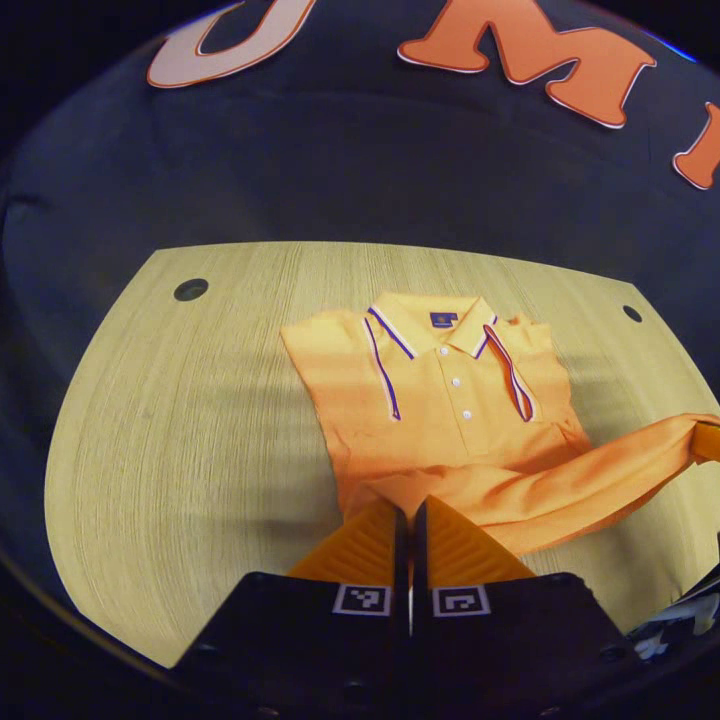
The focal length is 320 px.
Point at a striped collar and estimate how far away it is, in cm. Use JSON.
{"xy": [401, 311], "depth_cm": 42.9}
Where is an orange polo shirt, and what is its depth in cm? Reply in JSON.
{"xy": [436, 381], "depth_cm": 37.7}
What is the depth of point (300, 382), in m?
0.359
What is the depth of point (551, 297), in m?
0.562
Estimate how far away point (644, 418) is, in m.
0.404
